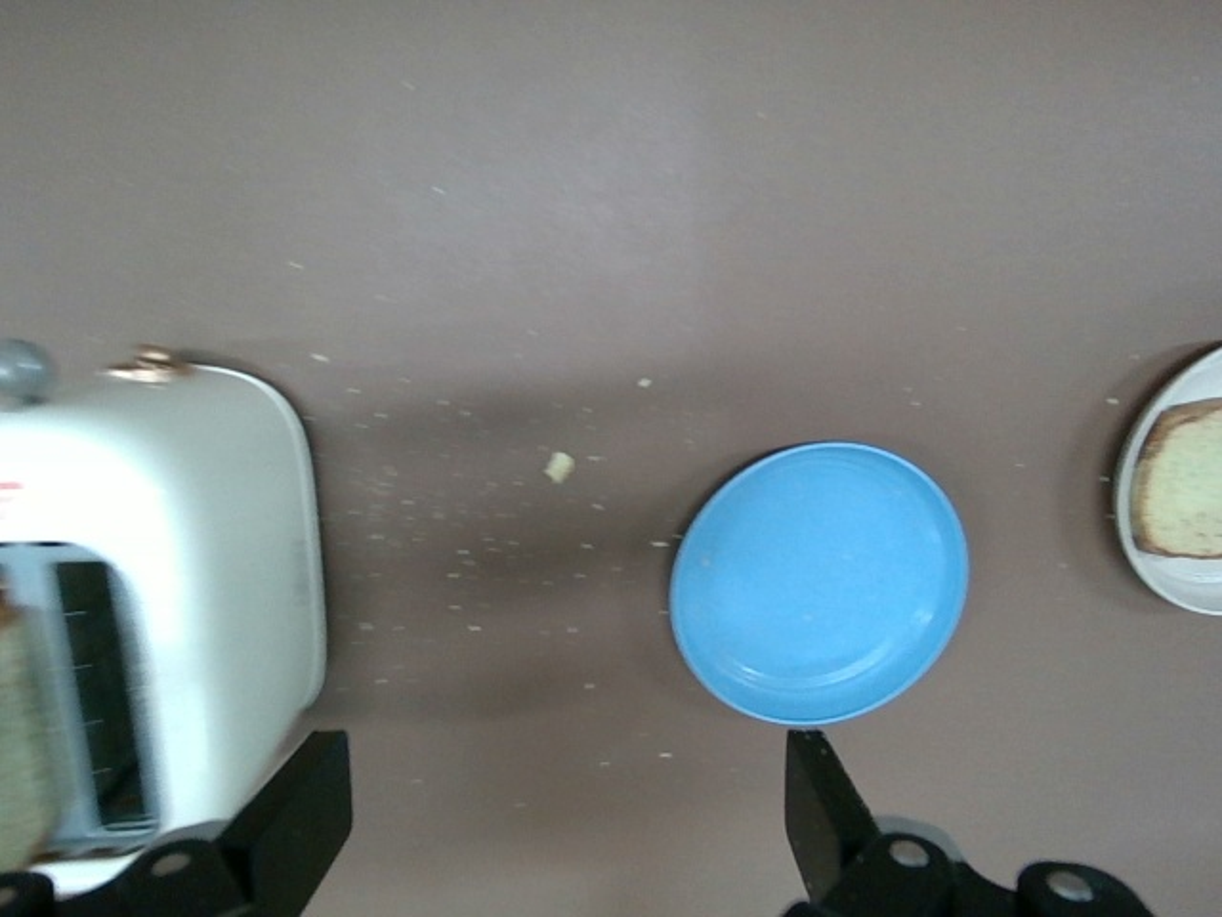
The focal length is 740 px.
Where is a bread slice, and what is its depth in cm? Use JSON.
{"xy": [1177, 488], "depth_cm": 48.5}
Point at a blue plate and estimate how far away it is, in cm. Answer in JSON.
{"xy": [821, 574], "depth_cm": 49.9}
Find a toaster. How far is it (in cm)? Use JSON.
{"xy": [163, 564], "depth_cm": 30.3}
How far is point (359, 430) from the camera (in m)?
0.454
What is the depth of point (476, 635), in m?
0.493
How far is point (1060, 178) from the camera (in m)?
0.455
